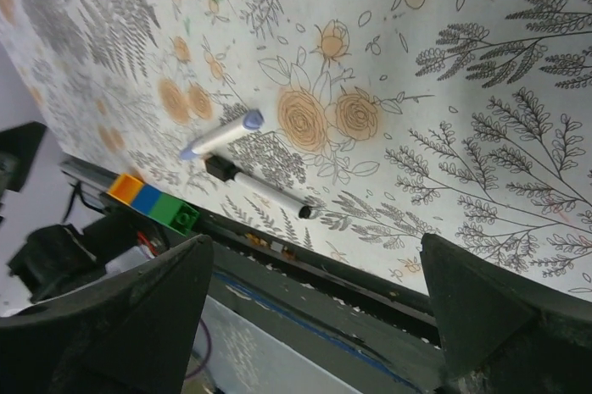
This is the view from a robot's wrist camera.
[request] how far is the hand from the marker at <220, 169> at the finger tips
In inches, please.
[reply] Around 6.5 in to the marker at <220, 169>.
